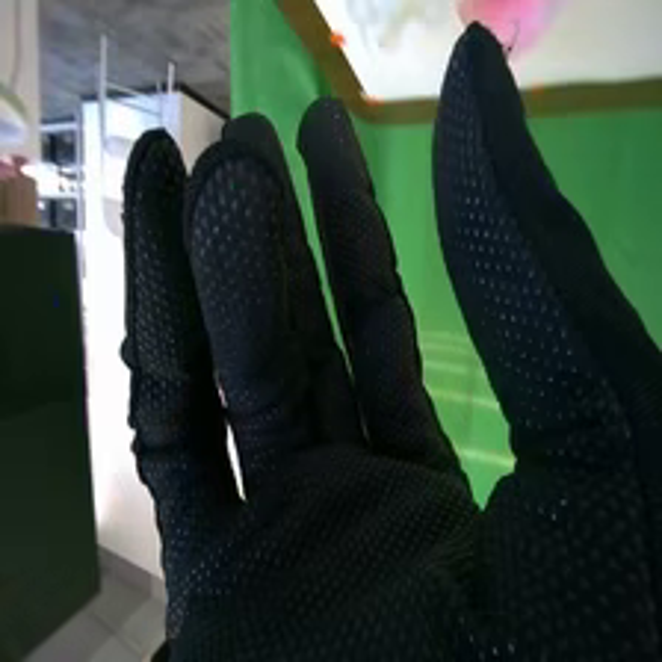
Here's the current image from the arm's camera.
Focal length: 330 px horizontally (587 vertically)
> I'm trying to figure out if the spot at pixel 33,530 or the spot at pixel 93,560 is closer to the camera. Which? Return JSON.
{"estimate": "spot at pixel 33,530"}
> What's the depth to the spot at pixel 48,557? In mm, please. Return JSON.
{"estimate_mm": 498}
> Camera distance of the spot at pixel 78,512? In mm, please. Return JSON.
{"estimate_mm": 529}
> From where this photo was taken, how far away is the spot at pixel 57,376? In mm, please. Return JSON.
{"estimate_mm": 495}
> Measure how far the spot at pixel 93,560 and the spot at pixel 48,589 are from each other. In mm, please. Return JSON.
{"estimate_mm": 60}
